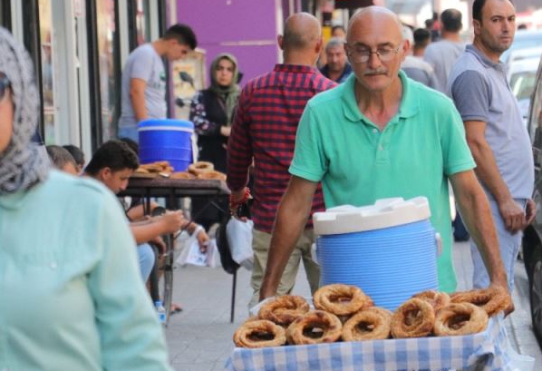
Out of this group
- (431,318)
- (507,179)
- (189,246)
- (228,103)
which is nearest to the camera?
(431,318)

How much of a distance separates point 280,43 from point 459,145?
229cm

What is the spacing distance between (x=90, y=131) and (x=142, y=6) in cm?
345

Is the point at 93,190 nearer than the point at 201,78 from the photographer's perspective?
Yes

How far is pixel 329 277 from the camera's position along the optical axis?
16.0ft

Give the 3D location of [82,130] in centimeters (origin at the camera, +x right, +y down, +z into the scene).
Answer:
(-170, -50, 1340)

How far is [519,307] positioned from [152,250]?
325cm

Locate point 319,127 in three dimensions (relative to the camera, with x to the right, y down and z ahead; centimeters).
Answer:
(17, -21, 523)

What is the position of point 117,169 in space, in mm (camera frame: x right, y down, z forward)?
(-879, -93, 8482)

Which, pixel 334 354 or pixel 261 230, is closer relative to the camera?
pixel 334 354

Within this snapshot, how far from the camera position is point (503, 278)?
5.11 meters

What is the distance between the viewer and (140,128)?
34.1 ft

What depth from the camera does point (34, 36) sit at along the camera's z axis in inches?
455

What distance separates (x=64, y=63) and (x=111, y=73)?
178cm

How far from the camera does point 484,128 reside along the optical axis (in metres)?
7.03

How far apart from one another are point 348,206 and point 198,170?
5063 mm

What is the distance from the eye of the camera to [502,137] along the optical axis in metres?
7.15

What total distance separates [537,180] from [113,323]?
257 inches

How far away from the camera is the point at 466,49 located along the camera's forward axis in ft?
24.1

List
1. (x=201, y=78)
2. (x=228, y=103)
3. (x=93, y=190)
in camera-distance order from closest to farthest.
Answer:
(x=93, y=190) < (x=228, y=103) < (x=201, y=78)

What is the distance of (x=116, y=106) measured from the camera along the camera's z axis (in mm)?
14856

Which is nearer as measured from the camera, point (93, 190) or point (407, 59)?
point (93, 190)

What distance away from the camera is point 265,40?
19.9 metres
